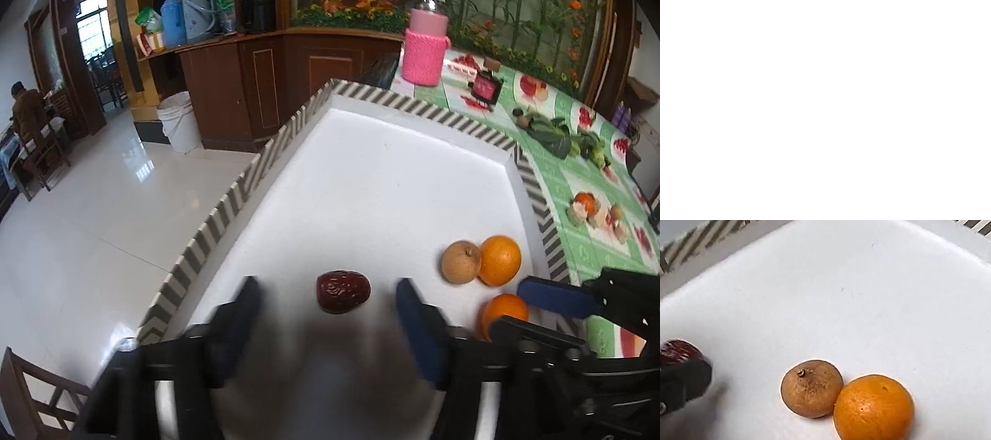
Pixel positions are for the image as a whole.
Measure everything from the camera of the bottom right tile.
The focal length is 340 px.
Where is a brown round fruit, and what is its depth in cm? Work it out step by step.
Location: (812, 389)
Endpoints: (798, 415), (823, 360)
Apparent size = sqrt((823 - 798)^2 + (415 - 360)^2) = 60 px
Physical size: about 2.7 cm
Depth = focal length * physical size / apparent size = 340 * 2.7 / 60 = 15.3 cm
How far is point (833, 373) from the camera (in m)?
0.150
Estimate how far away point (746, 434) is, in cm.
16.3
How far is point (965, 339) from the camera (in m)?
0.176
